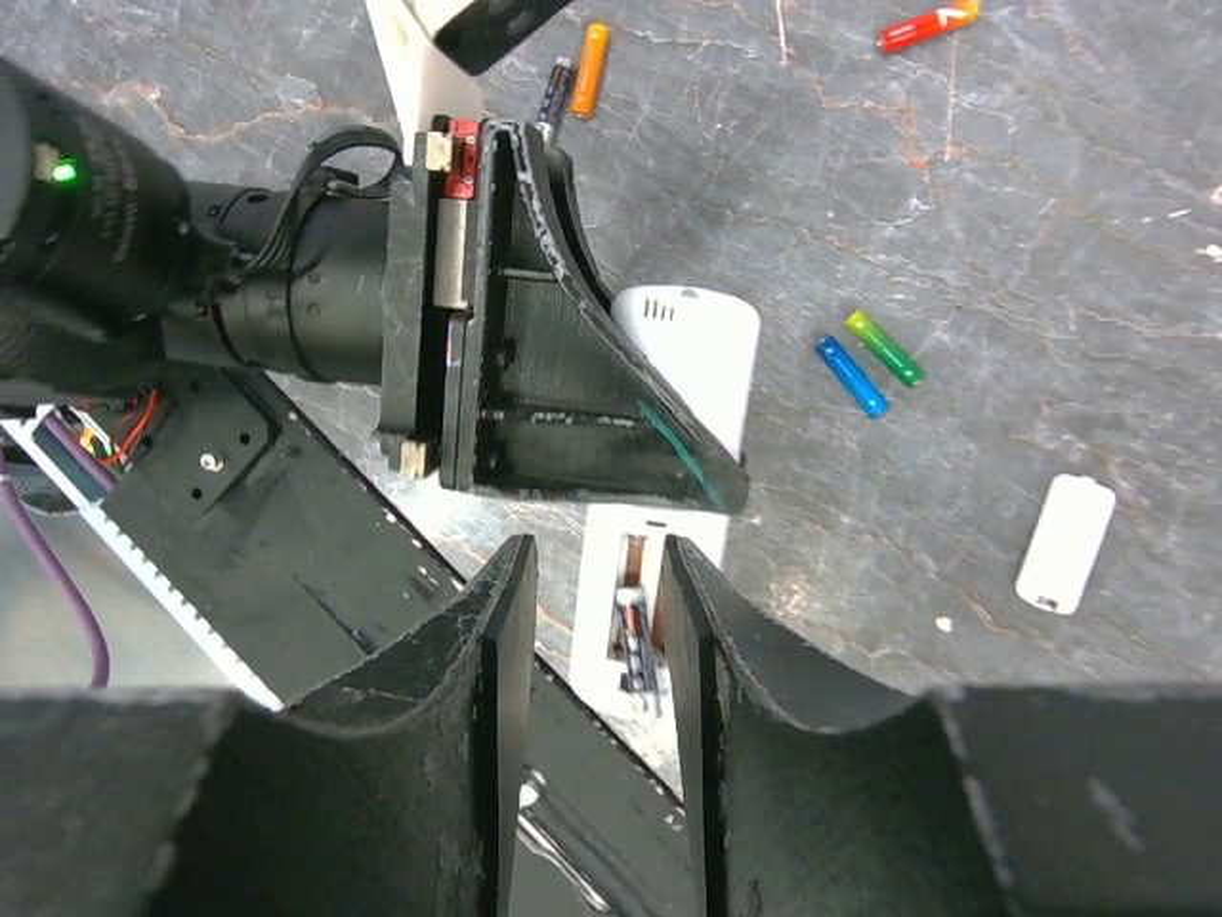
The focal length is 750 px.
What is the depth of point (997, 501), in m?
0.342
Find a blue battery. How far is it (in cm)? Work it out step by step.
Location: (842, 363)
Endpoints: (822, 341), (882, 413)
Size in pixels = sqrt((882 - 822)**2 + (413 - 341)**2) = 94 px
Physical size ~ 4.3 cm
Distance = focal length * physical size / size in pixels = 750 * 4.3 / 94 = 34.3 cm
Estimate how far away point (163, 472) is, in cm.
39.3
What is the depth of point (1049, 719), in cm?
3.4
